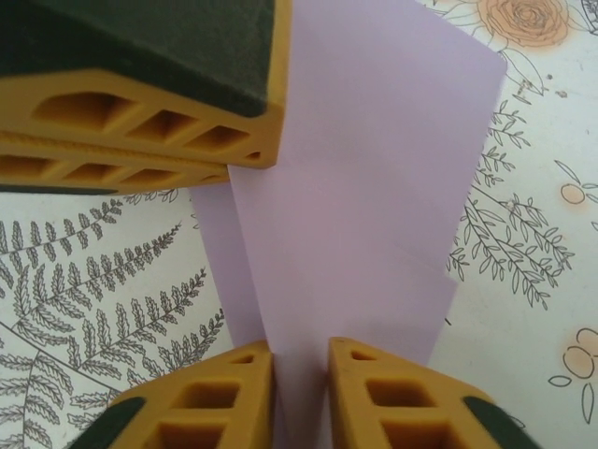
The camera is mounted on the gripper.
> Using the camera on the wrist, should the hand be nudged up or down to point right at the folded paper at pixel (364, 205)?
Up.
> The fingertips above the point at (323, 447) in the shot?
Yes.
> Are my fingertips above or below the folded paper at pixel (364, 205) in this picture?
Below.
